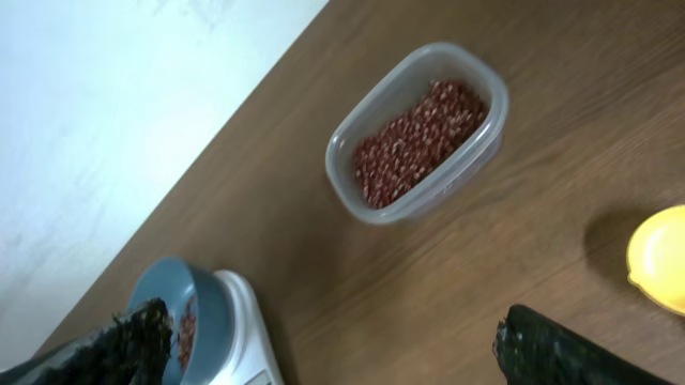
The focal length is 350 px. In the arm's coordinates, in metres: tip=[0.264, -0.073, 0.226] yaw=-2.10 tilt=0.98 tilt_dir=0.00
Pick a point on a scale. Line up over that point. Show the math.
Scale: pixel (250, 368)
Where the gripper would land: (517, 325)
Offset right in the image ≈ -0.285 m
Offset up in the image ≈ -0.048 m
Image right, in the arm's axes = (cos(yaw), sin(yaw)) = (cos(-2.10), sin(-2.10)) = (-0.505, -0.863)
Image up, in the arm's axes = (-sin(yaw), cos(yaw)) = (0.863, -0.505)
Move = offset right · image right + offset up · image up = -0.285 · (-0.505, -0.863) + (-0.048) · (0.863, -0.505) = (0.103, 0.270) m
Target = tip + move = (0.264, -0.073) + (0.103, 0.270) = (0.367, 0.197) m
Length of the move = √(0.103² + 0.270²) = 0.289 m
Already lined up (within 0.02 m)? 0.289 ≥ 0.02, so no
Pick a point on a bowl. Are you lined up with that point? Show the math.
Bowl: pixel (439, 62)
Where the gripper would land: (517, 325)
Offset right in the image ≈ -0.017 m
Offset up in the image ≈ 0.219 m
Image right, in the arm's axes = (cos(yaw), sin(yaw)) = (cos(-2.10), sin(-2.10)) = (-0.505, -0.863)
Image up, in the arm's axes = (-sin(yaw), cos(yaw)) = (0.863, -0.505)
Move = offset right · image right + offset up · image up = -0.017 · (-0.505, -0.863) + 0.219 · (0.863, -0.505) = (0.198, -0.096) m
Target = tip + move = (0.264, -0.073) + (0.198, -0.096) = (0.462, -0.169) m
Length of the move = √(0.198² + (-0.096)²) = 0.220 m
Lined up (within 0.02 m)? 0.220 ≥ 0.02, so no
